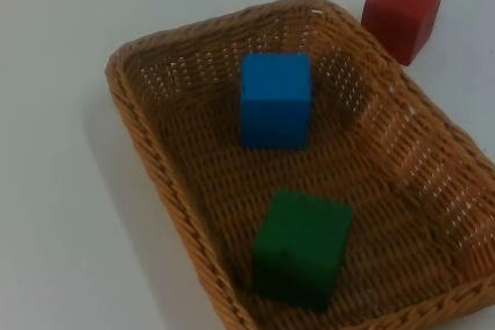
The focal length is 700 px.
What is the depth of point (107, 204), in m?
0.51
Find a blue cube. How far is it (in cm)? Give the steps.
Position in the image: (275, 99)
Opposite edges: (276, 53), (276, 148)
Apparent span = 148 - 53 = 95 px
Physical span: about 7.0 cm
Depth = focal length * physical span / apparent span = 700 * 7.0 / 95 = 51.6 cm
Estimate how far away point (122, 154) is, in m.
0.55
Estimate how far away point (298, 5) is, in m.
0.56
